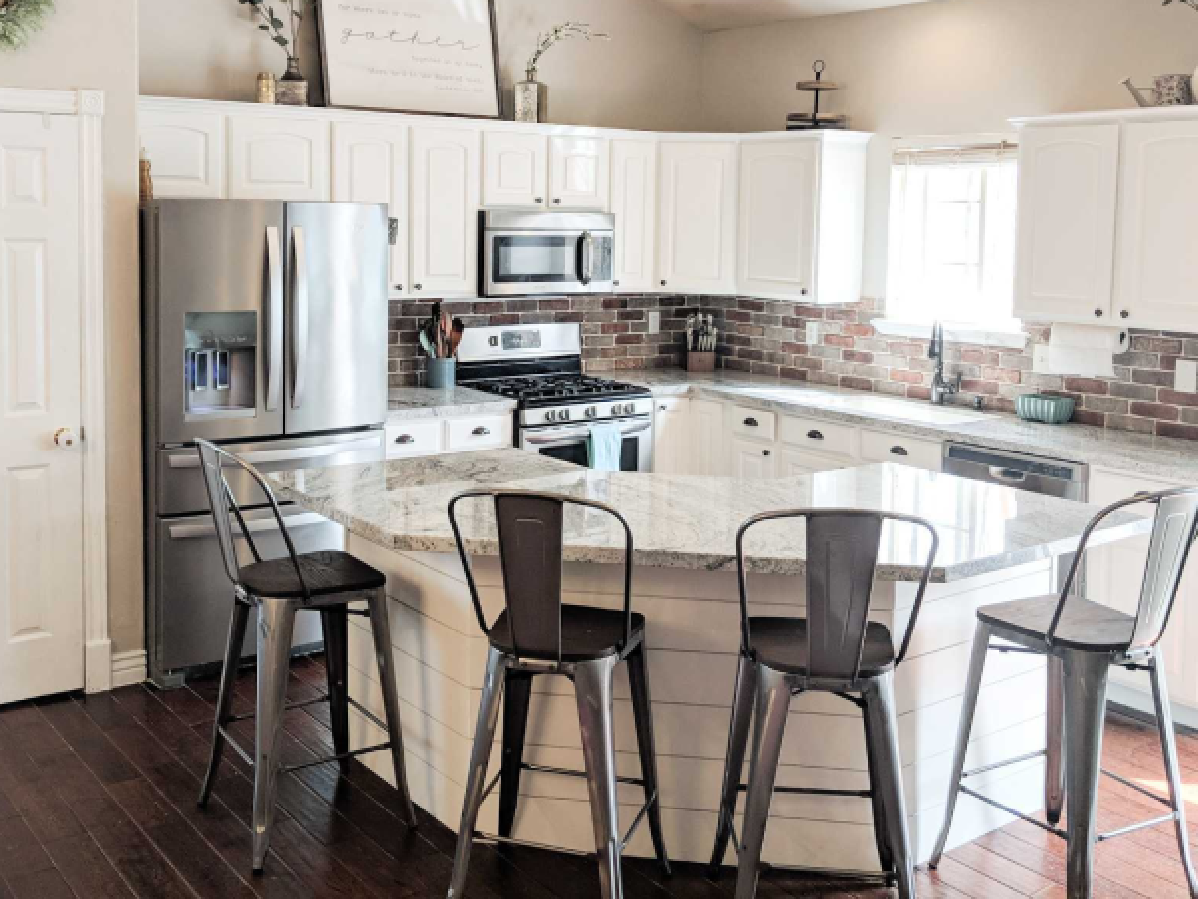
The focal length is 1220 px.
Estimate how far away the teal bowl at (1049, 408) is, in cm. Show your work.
Edge pixels: (1014, 404), (1074, 410)
True size ≈ 24.3 cm
Size in the image = √((1074 − 1014)² + (410 − 404)²) = 60 px
Distance from the camera = focal length × true size / size in the image = 1220 × 24.3 / 60 = 494.1 cm
